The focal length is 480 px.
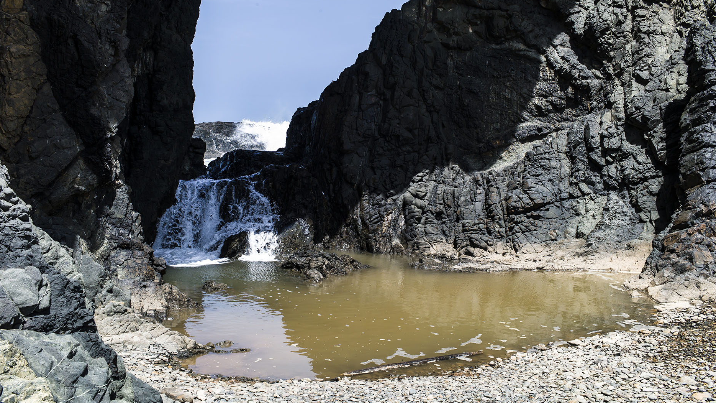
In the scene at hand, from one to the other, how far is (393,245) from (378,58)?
11687 mm

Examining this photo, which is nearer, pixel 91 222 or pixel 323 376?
pixel 323 376

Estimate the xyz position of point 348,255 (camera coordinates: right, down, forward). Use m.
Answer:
(-0.49, 2.91, 25.64)

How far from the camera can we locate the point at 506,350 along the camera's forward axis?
1067cm

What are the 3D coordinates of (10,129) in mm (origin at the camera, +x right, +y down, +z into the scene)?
(-8086, -1670, 11118)

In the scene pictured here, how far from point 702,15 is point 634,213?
10216 millimetres

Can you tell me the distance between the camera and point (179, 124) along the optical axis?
25679mm

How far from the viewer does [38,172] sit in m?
11.7

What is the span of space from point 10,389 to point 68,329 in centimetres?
164

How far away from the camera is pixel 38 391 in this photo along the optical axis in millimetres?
4037

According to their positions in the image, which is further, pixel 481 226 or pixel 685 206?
pixel 481 226

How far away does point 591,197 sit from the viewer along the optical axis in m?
23.9

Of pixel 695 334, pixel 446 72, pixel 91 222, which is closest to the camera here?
pixel 695 334

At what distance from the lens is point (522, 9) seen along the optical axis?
90.2 ft

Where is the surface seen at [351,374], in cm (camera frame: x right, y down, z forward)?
(-13, 336, 927)

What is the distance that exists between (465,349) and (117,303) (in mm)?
7830

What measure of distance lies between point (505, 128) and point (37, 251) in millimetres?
25350

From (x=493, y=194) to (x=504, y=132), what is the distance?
13.1 feet

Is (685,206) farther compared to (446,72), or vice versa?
(446,72)

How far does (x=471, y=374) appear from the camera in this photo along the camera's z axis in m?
9.04

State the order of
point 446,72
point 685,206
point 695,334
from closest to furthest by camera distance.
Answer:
point 695,334, point 685,206, point 446,72

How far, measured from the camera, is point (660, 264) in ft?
54.1

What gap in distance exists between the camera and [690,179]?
1868 centimetres
